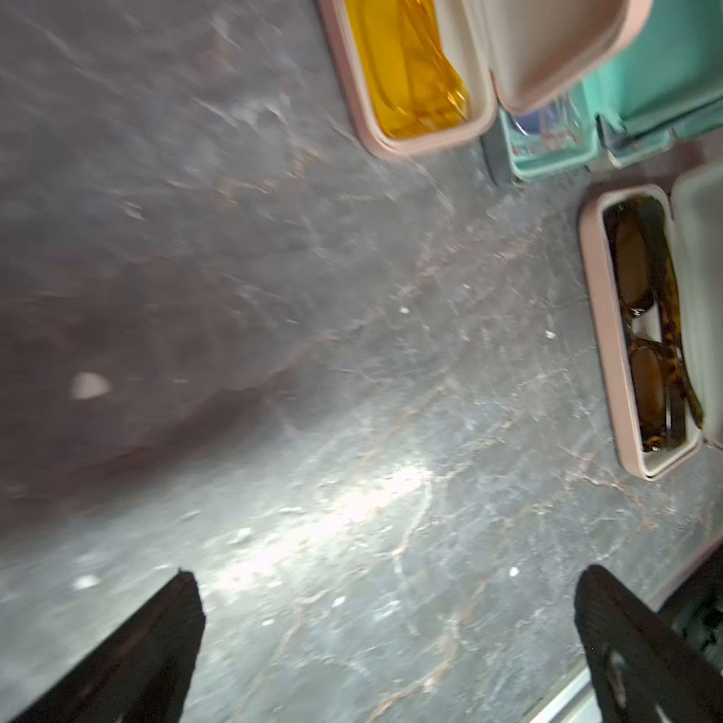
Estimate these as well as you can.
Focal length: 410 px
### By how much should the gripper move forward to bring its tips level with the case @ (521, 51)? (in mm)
About 152 mm

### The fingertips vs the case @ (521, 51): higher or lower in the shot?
Lower

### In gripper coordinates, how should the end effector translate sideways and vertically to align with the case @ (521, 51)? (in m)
0.057 m right, 0.120 m up

